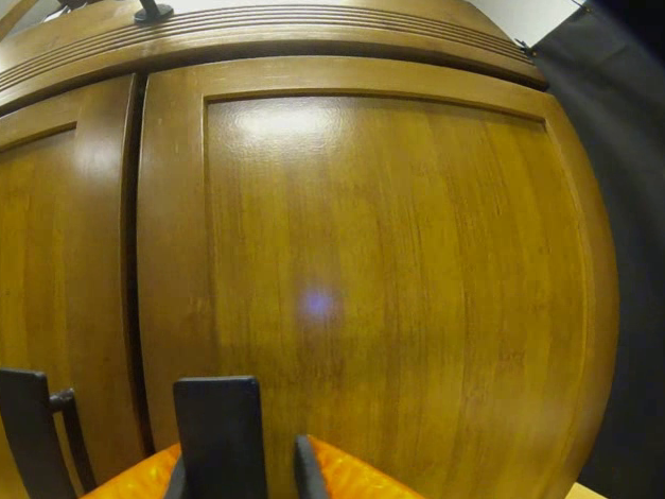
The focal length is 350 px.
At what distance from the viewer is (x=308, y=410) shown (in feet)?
0.439

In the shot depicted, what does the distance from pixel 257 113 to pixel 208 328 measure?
0.119 m

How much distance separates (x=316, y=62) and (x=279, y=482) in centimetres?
24.6

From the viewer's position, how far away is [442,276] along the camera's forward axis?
154 mm

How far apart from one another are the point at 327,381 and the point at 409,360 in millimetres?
39

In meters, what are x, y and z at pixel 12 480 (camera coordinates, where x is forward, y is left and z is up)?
(0.090, 0.191, -0.163)

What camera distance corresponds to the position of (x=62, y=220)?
5.24 inches

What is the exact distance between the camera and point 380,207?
6.09 inches

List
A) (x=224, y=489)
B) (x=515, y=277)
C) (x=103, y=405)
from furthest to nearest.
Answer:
(x=515, y=277), (x=103, y=405), (x=224, y=489)

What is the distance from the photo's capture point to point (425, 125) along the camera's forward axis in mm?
167

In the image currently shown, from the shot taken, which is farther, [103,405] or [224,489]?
[103,405]

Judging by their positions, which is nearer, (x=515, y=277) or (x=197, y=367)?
(x=197, y=367)

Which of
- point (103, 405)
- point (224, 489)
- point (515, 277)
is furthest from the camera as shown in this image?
point (515, 277)

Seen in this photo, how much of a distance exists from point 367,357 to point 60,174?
0.188 m

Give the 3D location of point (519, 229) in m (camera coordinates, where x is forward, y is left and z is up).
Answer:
(0.165, -0.102, 0.016)

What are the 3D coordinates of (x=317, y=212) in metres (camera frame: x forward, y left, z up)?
(0.150, 0.006, 0.018)

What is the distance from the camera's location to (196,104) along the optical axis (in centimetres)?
15.1

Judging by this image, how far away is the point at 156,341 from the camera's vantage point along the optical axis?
12.8cm

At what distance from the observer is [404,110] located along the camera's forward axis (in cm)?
16.7

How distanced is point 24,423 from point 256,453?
10.1 cm

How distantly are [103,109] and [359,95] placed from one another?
5.49 inches

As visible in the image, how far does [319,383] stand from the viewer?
0.449ft

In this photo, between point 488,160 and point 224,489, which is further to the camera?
point 488,160
